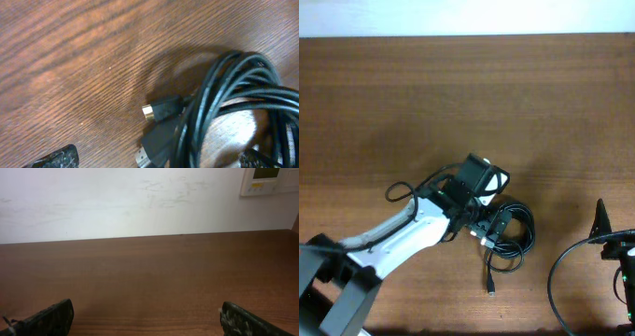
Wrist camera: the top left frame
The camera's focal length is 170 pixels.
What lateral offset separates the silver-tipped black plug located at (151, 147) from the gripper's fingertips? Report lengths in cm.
Left by 0.7 cm
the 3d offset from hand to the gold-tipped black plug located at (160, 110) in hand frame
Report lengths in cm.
Left by 0.1 cm / up by 1.1 cm / forward by 3.0 cm
